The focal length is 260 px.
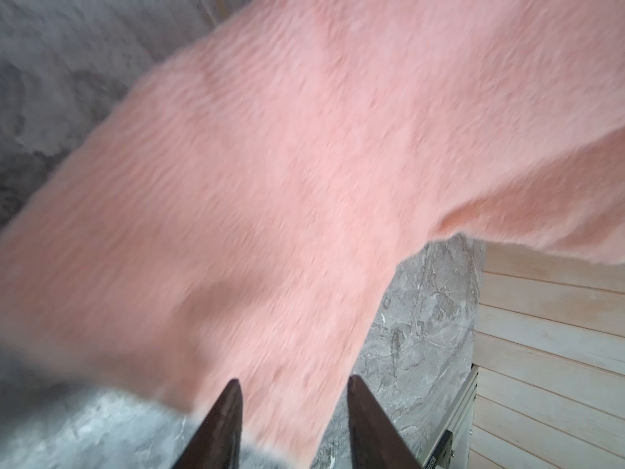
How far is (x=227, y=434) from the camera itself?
7.0cm

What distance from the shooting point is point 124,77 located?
3.39 inches

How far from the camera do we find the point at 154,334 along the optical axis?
9.1 centimetres

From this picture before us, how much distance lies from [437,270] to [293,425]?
0.890 ft

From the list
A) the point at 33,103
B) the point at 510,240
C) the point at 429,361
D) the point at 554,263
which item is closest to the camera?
the point at 33,103

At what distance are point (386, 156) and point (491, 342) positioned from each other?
0.681 meters

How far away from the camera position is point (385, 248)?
17.0 cm

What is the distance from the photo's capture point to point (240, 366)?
11.5 centimetres

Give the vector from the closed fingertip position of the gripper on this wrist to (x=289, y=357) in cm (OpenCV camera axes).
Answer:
(-0.5, 0.6, 4.0)

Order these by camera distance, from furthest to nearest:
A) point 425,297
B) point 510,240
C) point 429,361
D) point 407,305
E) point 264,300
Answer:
point 429,361
point 425,297
point 407,305
point 510,240
point 264,300

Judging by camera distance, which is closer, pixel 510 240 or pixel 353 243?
pixel 353 243

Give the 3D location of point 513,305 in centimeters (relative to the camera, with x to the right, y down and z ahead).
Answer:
(43.3, 14.5, 59.7)

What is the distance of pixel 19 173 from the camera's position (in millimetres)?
70

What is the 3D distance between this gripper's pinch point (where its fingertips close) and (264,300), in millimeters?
39

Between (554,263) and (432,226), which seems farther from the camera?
(554,263)

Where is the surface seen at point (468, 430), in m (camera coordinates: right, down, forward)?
(0.366, 0.430, 0.632)

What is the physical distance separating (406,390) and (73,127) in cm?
36.3

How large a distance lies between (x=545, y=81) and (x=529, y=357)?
2.178ft

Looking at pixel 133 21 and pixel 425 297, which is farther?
pixel 425 297

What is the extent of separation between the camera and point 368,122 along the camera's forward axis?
0.365 ft

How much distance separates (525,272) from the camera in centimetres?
57.8

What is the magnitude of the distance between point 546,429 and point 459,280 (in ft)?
1.428

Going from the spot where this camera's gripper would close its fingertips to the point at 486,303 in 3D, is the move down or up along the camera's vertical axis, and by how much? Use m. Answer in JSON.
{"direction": "down", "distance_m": 0.095}

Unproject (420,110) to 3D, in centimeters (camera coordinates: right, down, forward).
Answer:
(4.9, -5.2, 12.4)

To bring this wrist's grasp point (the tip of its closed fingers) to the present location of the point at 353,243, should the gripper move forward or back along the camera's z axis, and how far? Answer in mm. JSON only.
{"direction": "forward", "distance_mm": 51}

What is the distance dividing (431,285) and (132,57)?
34.7 centimetres

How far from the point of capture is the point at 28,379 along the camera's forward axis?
0.074m
